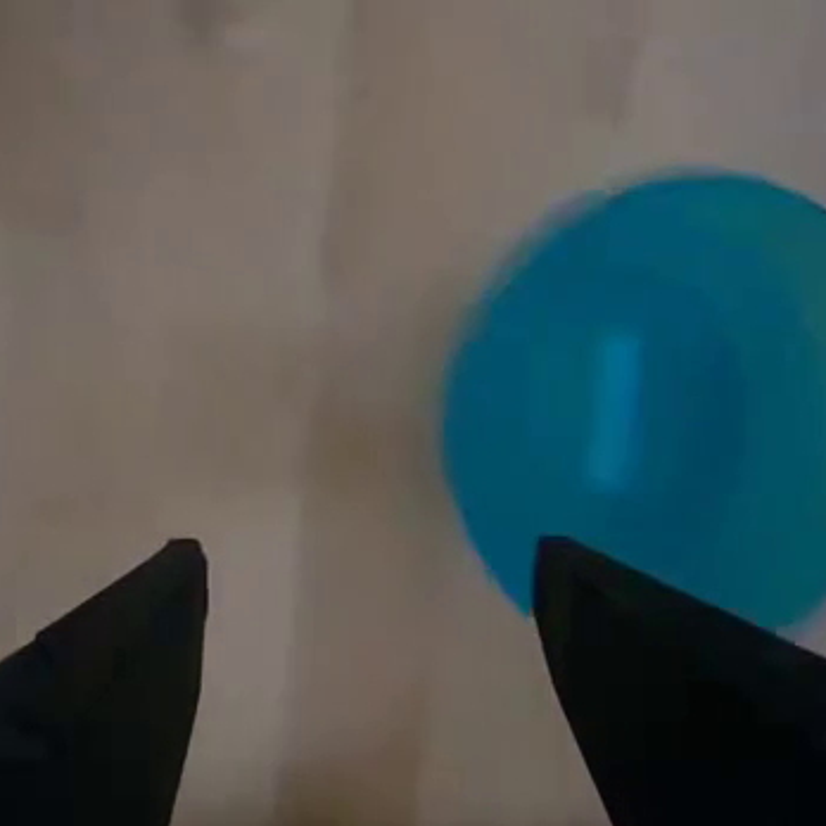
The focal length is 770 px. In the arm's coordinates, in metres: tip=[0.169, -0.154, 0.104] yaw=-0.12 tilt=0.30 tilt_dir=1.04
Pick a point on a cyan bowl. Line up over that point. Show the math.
Cyan bowl: pixel (682, 390)
Where the gripper would land: (294, 472)
Gap right in the image ≈ 0.113 m
Gap up in the image ≈ 0.023 m
Image right, in the arm's axes = (cos(yaw), sin(yaw)) = (cos(-0.12), sin(-0.12)) = (0.993, -0.120)
Image up, in the arm's axes = (-sin(yaw), cos(yaw)) = (0.120, 0.993)
Move = gap right × image right + gap up × image up = 0.113 × (0.993, -0.120) + 0.023 × (0.120, 0.993) = (0.115, 0.009) m
Goal = tip + move = (0.169, -0.154) + (0.115, 0.009) = (0.284, -0.145) m
Length of the move = √(0.115² + 0.009²) = 0.115 m
Lined up already (within 0.02 m)? 0.115 ≥ 0.02, so no
